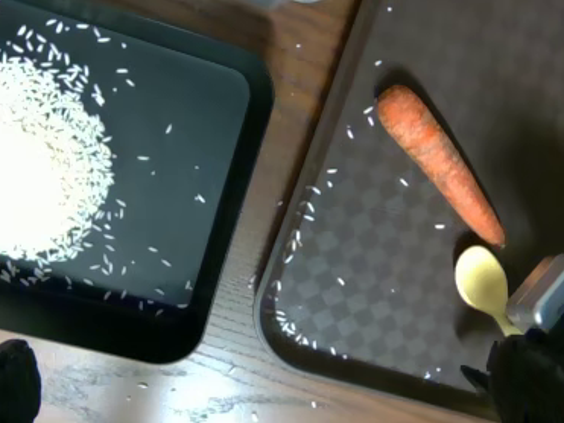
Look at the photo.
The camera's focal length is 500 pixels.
Q1. how far ahead of the gripper tips is the black tray located at column 201, row 90 along its axis
[metres] Leave out the unit.
A1. 0.223

Q2. Is the black tray located at column 201, row 90 left or right of the robot hand?
A2. left

Q3. How far in front of the tool tip does the carrot stick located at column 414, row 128 sit along the gripper's axis, ignoring sideways offset, in metres? Leave out the unit.
A3. 0.208

Q4. In this picture, the carrot stick is left of the gripper or right?
A4. right

